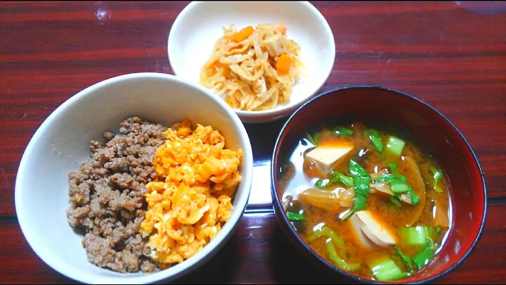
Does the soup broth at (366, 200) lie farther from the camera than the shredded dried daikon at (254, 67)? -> No.
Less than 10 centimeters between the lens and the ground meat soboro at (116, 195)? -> No.
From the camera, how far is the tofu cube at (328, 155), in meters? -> 0.304 meters.
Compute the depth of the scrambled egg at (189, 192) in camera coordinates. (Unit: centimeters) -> 26.2 centimeters.
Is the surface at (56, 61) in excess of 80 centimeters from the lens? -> No.
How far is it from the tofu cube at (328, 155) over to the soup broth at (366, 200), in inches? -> 1.3 inches.
